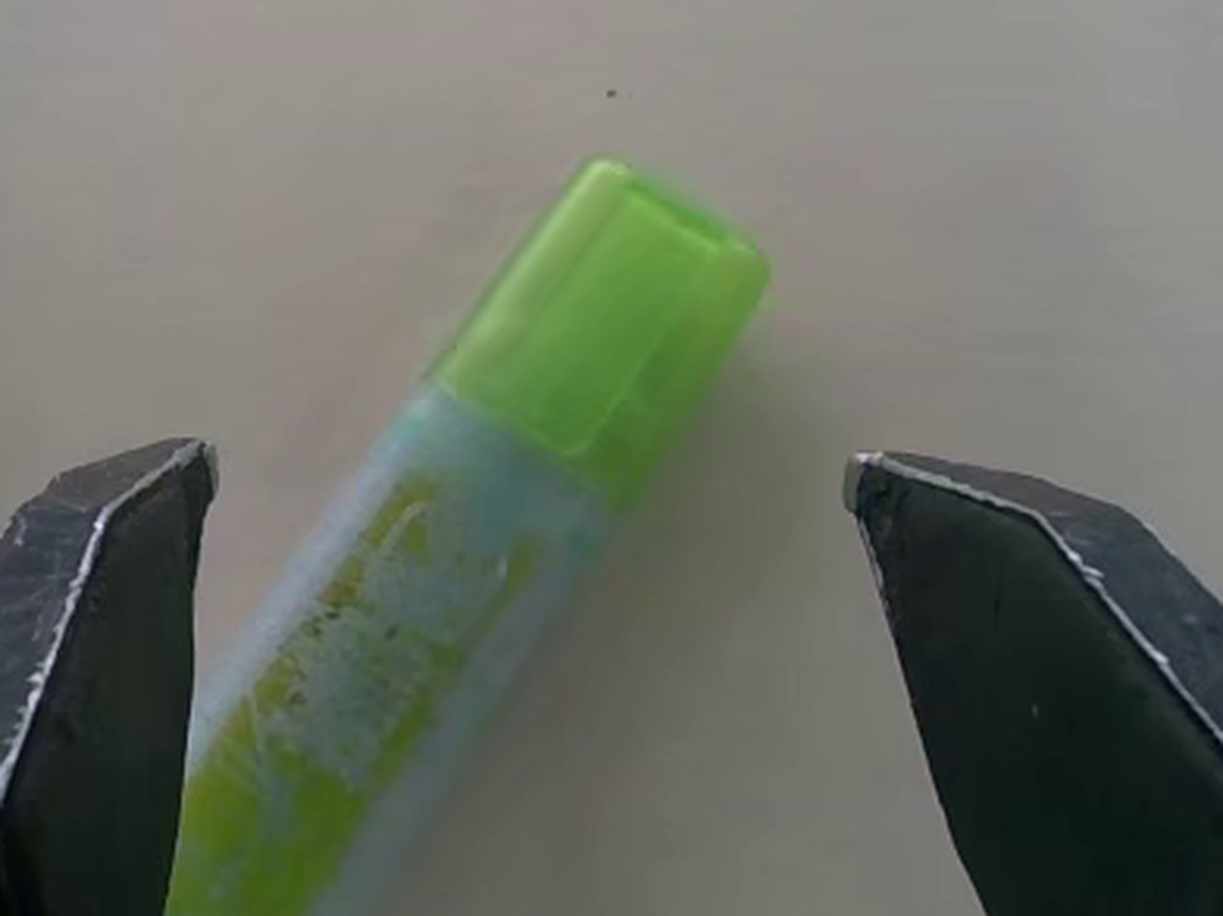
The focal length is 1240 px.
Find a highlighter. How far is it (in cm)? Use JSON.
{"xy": [477, 558], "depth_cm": 11.9}
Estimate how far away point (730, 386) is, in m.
0.13
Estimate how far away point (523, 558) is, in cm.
11.9
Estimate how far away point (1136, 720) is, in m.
0.07
